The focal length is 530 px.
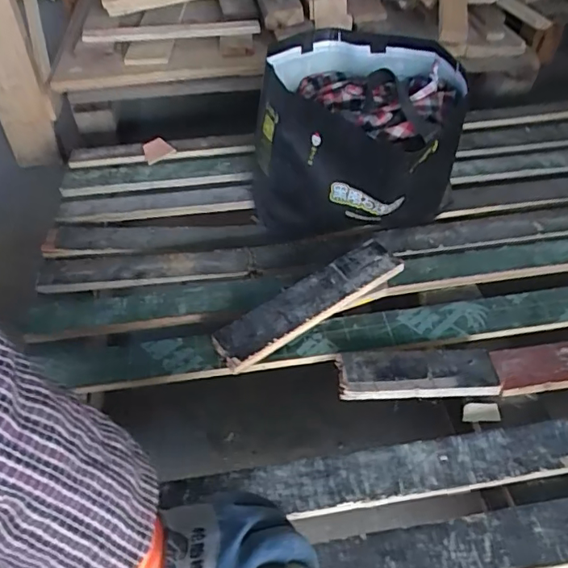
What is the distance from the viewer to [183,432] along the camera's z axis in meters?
0.703

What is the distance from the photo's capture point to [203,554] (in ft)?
1.168

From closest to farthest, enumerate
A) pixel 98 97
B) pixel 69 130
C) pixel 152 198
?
pixel 152 198
pixel 98 97
pixel 69 130

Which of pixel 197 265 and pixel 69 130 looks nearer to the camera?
pixel 197 265

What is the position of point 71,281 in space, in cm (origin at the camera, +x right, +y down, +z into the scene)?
(-29.2, -0.4, 72.2)

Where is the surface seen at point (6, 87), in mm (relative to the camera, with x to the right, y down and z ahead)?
(-600, -425, 1140)

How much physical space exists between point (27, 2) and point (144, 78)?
76.7 cm

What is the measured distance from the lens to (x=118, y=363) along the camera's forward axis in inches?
24.81

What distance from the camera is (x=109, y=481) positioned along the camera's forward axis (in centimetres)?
32.7

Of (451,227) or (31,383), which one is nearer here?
(31,383)

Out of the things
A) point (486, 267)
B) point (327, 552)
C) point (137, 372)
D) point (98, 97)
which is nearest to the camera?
point (327, 552)

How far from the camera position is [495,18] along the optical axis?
0.968 metres

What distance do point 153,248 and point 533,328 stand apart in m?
0.519

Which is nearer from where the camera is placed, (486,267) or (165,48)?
(486,267)

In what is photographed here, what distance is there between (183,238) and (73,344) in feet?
0.742

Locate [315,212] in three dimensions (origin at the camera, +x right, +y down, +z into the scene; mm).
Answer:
(44, -100, 734)

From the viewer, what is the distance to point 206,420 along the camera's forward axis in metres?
0.713

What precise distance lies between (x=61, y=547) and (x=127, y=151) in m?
0.739

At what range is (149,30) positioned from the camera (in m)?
1.010

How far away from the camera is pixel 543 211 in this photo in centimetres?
75.5

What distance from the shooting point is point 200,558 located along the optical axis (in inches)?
13.92

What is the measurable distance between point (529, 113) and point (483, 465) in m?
0.631

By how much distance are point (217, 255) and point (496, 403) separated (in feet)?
1.317
